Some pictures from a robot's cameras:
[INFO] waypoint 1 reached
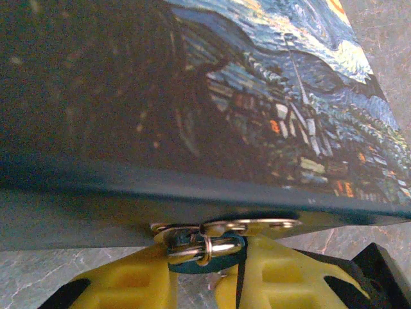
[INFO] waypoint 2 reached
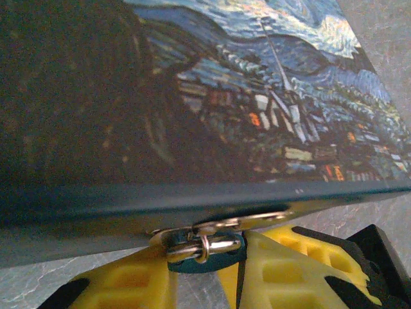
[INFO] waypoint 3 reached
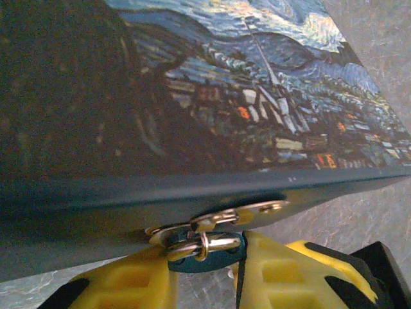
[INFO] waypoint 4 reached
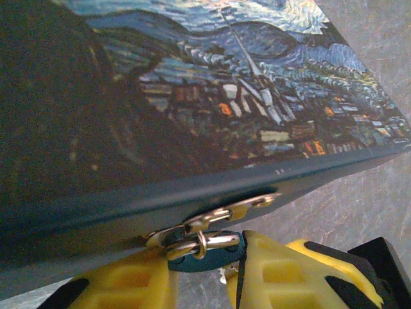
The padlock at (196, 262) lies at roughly 7.4 cm from the camera.
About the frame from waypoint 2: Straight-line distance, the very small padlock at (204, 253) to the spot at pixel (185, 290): 12.9 cm.
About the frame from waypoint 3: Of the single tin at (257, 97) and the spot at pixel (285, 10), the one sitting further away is the spot at pixel (285, 10).
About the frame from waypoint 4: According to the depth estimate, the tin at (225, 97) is 5.9 cm from the camera.
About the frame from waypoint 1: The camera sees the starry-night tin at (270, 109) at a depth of 6.6 cm.
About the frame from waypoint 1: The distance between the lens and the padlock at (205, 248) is 6.7 cm.
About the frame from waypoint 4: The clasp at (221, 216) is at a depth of 6.0 cm.
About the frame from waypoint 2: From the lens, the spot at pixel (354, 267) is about 12.3 cm away.
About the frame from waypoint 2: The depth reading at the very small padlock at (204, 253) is 6.6 cm.
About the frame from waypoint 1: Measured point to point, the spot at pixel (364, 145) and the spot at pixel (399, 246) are 40.3 cm apart.
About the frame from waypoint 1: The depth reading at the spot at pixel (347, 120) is 8.2 cm.
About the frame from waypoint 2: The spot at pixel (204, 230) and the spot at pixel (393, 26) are 44.3 cm apart.
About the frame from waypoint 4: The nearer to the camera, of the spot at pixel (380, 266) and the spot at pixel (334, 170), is the spot at pixel (334, 170).
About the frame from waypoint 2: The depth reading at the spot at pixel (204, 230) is 6.3 cm.
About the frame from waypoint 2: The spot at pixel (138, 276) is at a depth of 7.0 cm.
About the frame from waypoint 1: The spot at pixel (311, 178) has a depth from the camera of 6.3 cm.
